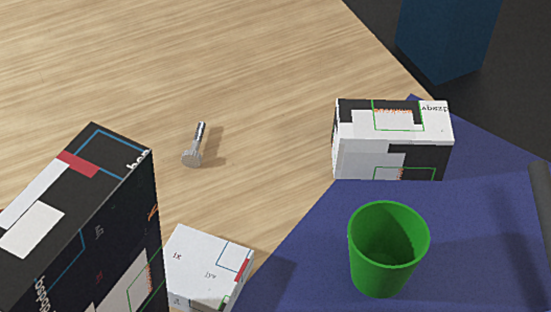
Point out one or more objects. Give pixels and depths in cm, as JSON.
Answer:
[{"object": "box", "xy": [205, 272], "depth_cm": 82.1}, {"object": "bolt", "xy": [193, 154], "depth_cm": 93.3}]

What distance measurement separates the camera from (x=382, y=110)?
0.922 meters

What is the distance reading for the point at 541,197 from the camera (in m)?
0.858

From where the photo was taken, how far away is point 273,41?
1.101 meters

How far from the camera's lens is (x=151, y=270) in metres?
0.682

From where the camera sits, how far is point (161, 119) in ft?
3.272

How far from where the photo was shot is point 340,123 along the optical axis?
0.907m

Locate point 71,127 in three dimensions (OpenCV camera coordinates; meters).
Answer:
(-0.245, -0.035, 0.983)

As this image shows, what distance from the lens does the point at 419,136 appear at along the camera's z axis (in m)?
0.898

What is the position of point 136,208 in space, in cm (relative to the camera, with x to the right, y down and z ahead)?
(-10.3, 3.9, 60.7)

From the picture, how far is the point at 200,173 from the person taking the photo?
3.100 ft
